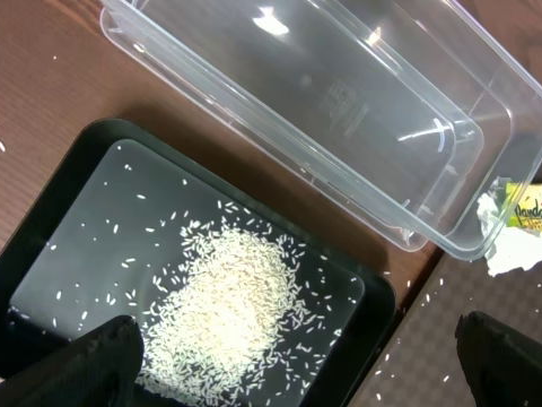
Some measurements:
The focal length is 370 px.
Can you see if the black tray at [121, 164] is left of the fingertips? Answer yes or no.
yes
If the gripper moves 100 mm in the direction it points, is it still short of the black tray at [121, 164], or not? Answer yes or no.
yes
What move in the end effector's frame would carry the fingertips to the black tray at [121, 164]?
left: 133 mm / down: 24 mm / forward: 193 mm
